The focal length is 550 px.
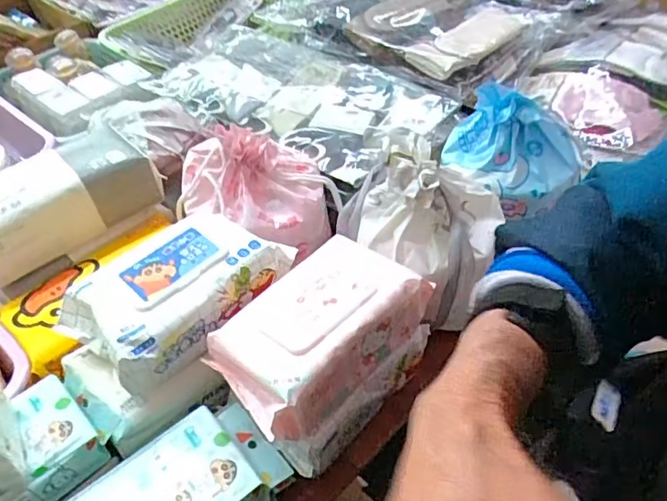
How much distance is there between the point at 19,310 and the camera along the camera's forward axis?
567 millimetres

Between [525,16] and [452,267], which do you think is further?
[525,16]

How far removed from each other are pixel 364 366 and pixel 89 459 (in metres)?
0.24

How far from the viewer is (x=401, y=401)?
54.5 centimetres

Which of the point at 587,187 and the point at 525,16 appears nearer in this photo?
the point at 587,187

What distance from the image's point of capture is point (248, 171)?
61.3 cm

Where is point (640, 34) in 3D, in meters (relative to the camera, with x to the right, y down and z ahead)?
(0.456, -0.320, 0.805)

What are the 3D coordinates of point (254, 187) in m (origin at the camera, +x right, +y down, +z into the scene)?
(-0.088, -0.071, 0.623)

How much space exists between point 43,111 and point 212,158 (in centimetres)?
39.0

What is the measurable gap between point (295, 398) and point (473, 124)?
0.39 metres

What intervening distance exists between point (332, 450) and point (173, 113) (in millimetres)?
480

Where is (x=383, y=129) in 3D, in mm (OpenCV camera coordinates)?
(63, -151, 688)

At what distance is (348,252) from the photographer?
0.51 metres

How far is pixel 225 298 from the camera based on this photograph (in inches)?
19.20

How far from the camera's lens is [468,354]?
0.26 meters

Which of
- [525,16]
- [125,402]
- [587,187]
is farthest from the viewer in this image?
[525,16]

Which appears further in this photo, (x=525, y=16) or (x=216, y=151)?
(x=525, y=16)

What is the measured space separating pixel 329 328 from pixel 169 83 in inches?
22.47

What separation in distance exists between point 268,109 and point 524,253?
0.51 m

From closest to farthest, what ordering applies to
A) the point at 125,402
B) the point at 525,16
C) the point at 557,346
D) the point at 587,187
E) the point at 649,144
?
the point at 557,346
the point at 587,187
the point at 125,402
the point at 649,144
the point at 525,16

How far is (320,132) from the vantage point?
0.68 m

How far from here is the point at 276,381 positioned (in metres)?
0.41

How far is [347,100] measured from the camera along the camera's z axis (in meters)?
0.76
